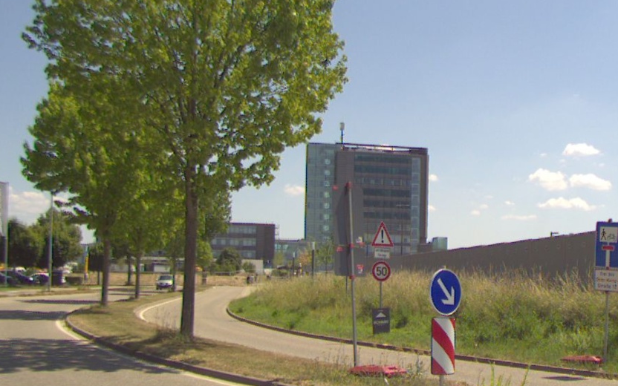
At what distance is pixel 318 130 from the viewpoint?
14407 millimetres

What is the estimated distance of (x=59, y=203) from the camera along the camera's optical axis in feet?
97.4

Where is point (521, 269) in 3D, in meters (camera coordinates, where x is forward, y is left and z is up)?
(26.69, -7.94, -2.69)

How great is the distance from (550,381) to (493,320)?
255 inches

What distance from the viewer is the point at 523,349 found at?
16323 millimetres

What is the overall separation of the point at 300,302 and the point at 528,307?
13.3 meters

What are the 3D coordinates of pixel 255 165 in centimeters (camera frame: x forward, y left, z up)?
(1528, 101, 52)

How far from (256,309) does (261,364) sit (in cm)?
2090

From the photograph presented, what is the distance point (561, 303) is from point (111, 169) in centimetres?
1664

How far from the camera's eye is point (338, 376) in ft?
34.7

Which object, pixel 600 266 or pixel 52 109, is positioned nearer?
pixel 600 266

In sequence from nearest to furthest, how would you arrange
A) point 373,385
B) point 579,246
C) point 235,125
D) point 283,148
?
point 373,385
point 283,148
point 235,125
point 579,246

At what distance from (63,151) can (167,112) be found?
40.1 feet

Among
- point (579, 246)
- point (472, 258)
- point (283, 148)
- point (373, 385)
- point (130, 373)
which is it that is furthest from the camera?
point (472, 258)

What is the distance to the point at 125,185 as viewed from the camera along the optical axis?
2833 centimetres

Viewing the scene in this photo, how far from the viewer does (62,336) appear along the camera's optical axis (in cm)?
1898

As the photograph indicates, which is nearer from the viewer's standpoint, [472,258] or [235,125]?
[235,125]

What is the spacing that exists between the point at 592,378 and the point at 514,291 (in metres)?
6.63

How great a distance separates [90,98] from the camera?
14483 millimetres

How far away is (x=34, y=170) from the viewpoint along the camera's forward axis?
1092 inches

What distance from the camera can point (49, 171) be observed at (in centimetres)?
2954

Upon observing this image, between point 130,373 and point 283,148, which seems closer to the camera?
point 130,373

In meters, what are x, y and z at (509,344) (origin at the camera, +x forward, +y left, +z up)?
(16.76, -4.74, -3.43)
